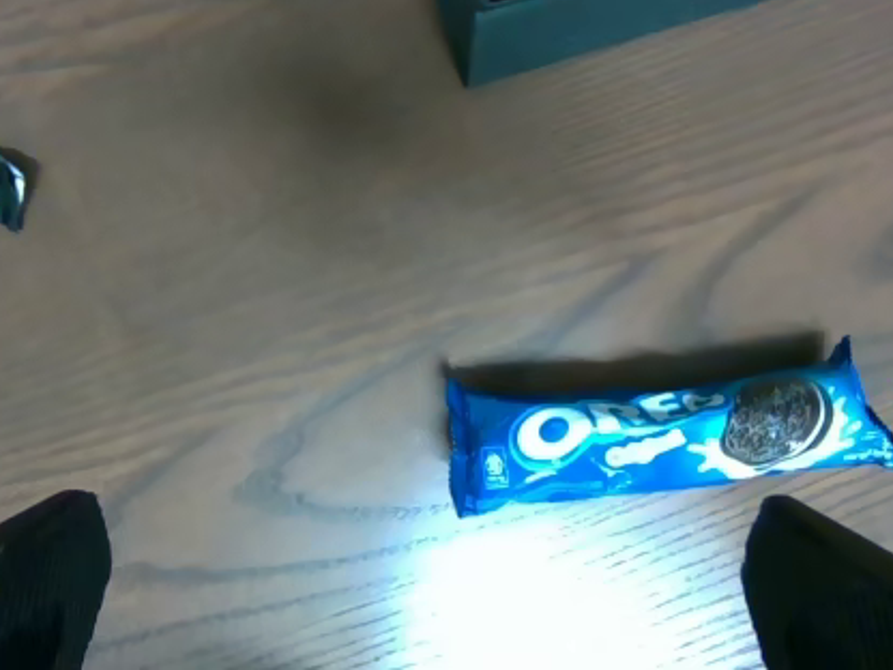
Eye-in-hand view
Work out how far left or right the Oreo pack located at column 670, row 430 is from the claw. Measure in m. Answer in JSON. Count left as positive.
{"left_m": -0.099}
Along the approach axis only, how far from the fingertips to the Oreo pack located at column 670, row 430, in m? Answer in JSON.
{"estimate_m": 0.150}
